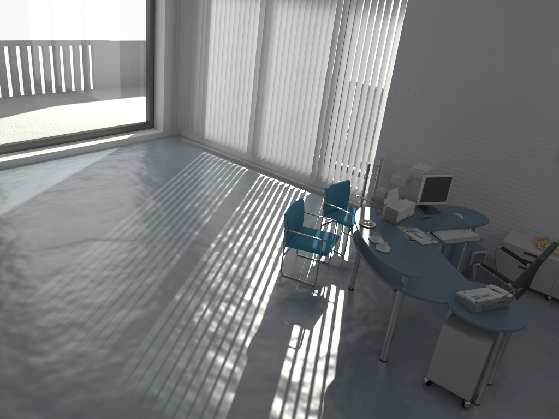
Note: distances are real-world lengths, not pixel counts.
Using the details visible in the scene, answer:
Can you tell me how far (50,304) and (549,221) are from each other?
5.28 meters

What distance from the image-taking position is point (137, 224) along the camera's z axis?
5.78 meters

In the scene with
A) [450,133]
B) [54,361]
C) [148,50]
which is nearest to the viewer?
[54,361]

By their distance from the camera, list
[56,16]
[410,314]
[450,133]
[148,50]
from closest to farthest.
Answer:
[410,314], [450,133], [56,16], [148,50]

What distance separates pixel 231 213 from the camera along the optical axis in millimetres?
6367

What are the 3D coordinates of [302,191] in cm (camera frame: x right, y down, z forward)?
(35, -27, 733)

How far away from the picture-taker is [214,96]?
8.31 metres

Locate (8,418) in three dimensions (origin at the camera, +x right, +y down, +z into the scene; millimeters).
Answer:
(-1771, 1368, 3163)

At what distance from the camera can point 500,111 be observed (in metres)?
5.50

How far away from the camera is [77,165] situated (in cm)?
724

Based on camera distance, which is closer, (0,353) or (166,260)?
(0,353)

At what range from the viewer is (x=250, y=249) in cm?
556

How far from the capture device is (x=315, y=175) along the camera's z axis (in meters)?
7.51

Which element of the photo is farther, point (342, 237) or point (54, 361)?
point (342, 237)

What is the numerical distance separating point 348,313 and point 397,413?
1201 millimetres

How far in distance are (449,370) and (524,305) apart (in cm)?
194

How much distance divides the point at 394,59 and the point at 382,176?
1515mm

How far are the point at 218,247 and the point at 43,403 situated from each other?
8.37 feet

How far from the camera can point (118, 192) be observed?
6.53 meters

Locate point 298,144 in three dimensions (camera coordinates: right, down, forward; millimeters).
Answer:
(294, -1011, 7564)

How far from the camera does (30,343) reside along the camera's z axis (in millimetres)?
3800

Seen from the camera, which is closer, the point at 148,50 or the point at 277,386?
the point at 277,386

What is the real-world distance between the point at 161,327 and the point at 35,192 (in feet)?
10.6
